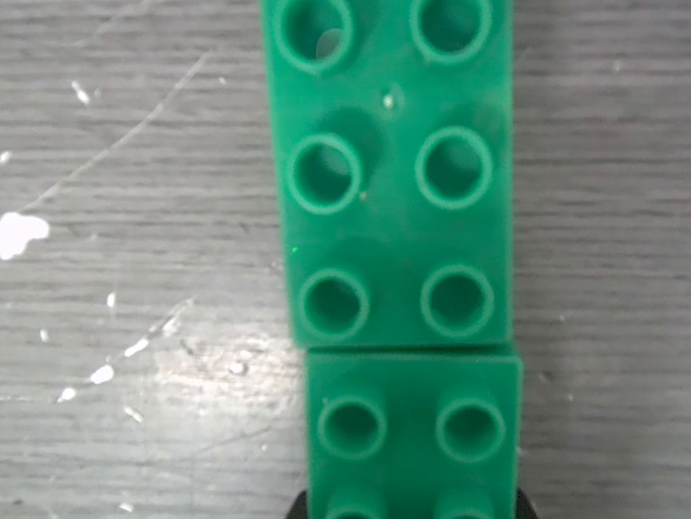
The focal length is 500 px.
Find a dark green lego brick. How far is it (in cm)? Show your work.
Pixel: (413, 418)
Edge pixels: (308, 511), (514, 508)
Size in pixels = √((514 − 308)² + (511 − 508)²) = 206 px
True size ≈ 2.9 cm
Distance from the camera = focal length × true size / size in pixels = 500 × 2.9 / 206 = 7.0 cm
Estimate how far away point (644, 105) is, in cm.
8.0
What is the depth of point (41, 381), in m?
0.097
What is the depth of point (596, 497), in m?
0.094
